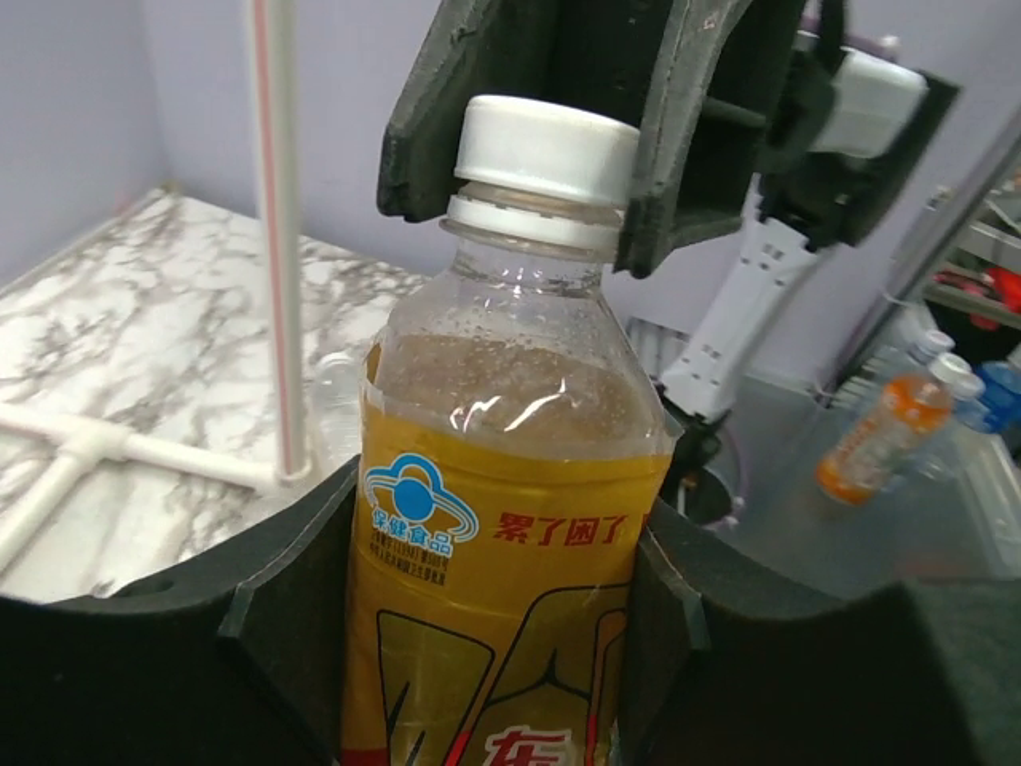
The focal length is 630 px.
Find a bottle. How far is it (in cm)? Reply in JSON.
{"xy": [519, 446], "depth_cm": 8.9}
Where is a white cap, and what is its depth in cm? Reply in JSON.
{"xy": [536, 147], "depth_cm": 9.3}
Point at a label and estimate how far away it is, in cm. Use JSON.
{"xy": [495, 557], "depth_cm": 9.3}
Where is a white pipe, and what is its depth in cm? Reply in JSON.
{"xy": [267, 55], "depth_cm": 32.3}
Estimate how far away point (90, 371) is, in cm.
66.3
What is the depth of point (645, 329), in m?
0.943
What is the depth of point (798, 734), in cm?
5.0
